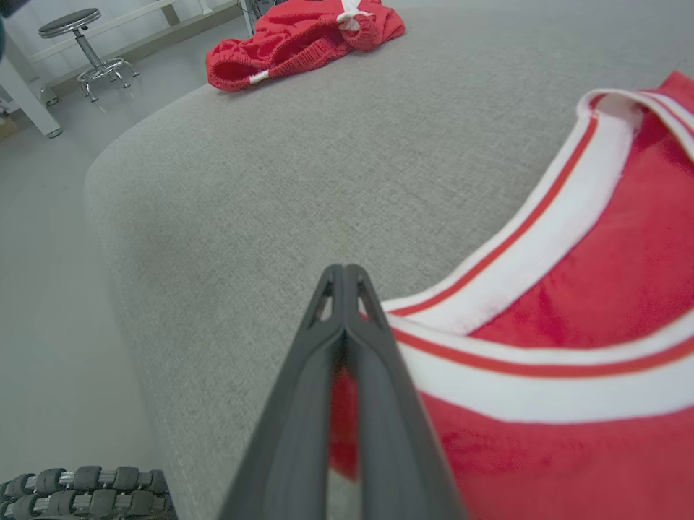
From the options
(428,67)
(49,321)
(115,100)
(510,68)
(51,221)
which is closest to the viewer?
(510,68)

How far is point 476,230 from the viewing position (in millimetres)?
157

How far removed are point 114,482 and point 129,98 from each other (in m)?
2.599

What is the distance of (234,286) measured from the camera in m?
0.185

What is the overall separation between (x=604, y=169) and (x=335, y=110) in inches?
7.53

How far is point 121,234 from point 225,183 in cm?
8.4

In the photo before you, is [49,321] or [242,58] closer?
[242,58]

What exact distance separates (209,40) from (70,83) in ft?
3.509

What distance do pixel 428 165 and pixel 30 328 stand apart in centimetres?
135.0

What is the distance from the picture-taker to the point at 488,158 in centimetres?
18.4

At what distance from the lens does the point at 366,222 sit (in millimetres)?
181

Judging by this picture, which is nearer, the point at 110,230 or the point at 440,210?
the point at 440,210

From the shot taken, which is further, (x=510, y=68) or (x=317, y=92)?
(x=317, y=92)

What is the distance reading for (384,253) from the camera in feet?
0.539

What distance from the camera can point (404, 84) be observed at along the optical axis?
268 millimetres

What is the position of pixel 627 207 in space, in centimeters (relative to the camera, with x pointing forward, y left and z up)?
(11.8, -9.6, 1.8)

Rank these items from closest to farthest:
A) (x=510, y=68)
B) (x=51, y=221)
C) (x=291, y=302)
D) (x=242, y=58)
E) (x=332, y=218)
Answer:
(x=291, y=302) → (x=332, y=218) → (x=510, y=68) → (x=242, y=58) → (x=51, y=221)

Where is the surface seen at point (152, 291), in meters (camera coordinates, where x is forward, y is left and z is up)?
(0.205, 0.114, -0.018)

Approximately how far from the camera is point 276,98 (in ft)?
1.032

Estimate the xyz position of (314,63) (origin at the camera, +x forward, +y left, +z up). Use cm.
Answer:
(33.9, 3.2, 19.2)

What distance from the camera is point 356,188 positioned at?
0.199 m

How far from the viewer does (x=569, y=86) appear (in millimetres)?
215

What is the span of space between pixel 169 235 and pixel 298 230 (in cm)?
9.7
